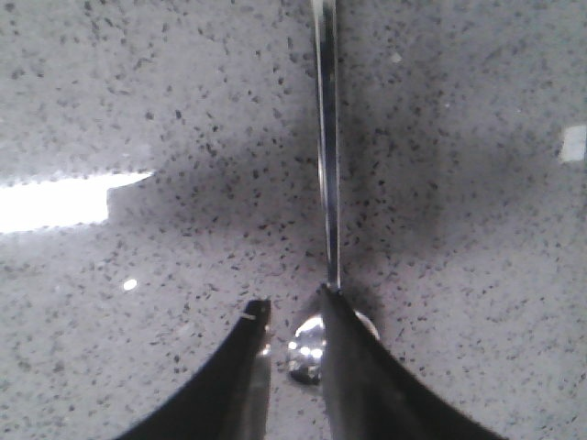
The z-distance from the camera to the shiny silver oval-bowled spoon at (326, 164) is 15.8 cm.
From where the picture was taken, the speckled grey bench at (138, 109) is about 14.5 cm away.
The distance between the lens and pixel (275, 159) is 15.5 cm.
Pixel (255, 43) is at a depth of 14.5 cm.
The actual distance between the speckled grey bench at (138, 109) and the shiny silver oval-bowled spoon at (326, 164) is close to 6.5 cm.
Relative to the camera, pixel (512, 56) sits at a depth of 15.7 cm.
Relative to the camera, pixel (456, 78) sits at a depth of 15.7 cm.
